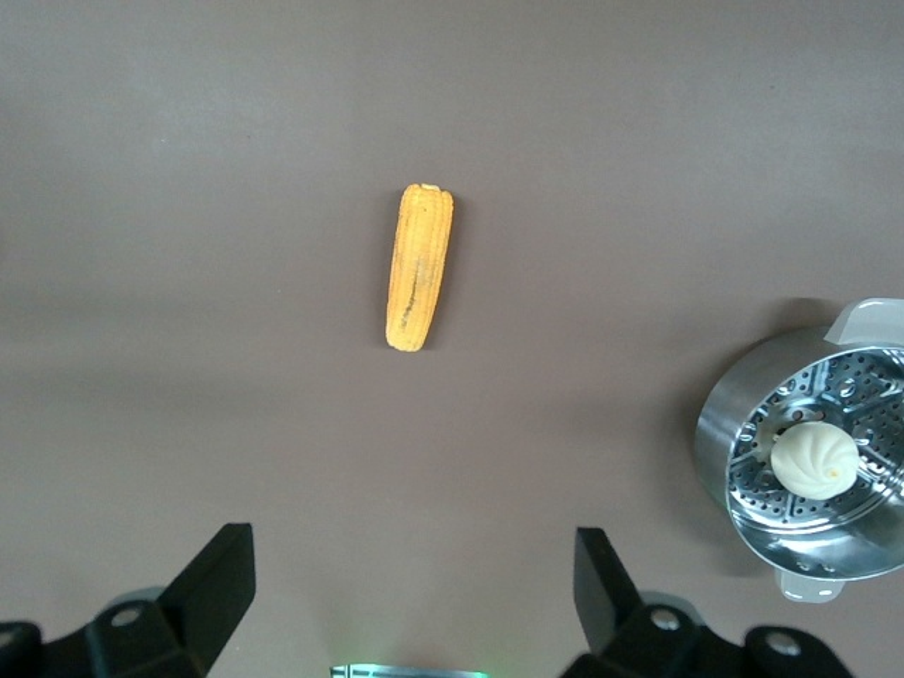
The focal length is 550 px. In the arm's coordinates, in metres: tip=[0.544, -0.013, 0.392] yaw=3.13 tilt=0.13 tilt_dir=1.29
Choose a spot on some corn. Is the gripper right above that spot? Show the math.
Corn: at (425, 211)
Where the gripper would land: (454, 308)
Gap right in the picture ≈ -0.023 m
Gap up in the picture ≈ 0.095 m
Picture right, in the arm's axes = (cos(yaw), sin(yaw)) = (cos(3.13), sin(3.13)) = (-1.000, 0.012)
Picture up, in the arm's axes = (-sin(yaw), cos(yaw)) = (-0.012, -1.000)
Move = gap right · picture right + gap up · picture up = -0.023 · (-1.000, 0.012) + 0.095 · (-0.012, -1.000) = (0.022, -0.095) m
New position = tip + move = (0.544, -0.013) + (0.022, -0.095) = (0.566, -0.108) m
Distance to move = √(0.022² + (-0.095)²) = 0.098 m
Lined up (within 0.02 m)? 0.098 ≥ 0.02, so no
